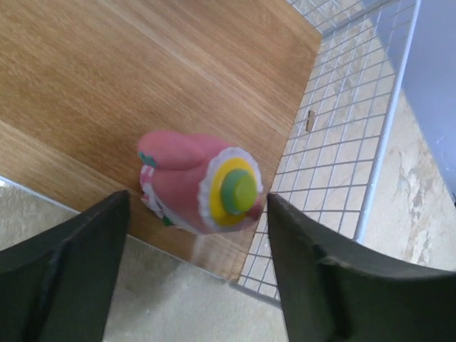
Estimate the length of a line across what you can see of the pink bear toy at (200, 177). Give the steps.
True span ≈ 3.8 cm
Edge pixels: (200, 134), (200, 233)
Span in pixels = 233 − 134 = 99 px
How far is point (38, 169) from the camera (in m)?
0.137
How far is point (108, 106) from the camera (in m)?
0.156
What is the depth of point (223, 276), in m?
0.175
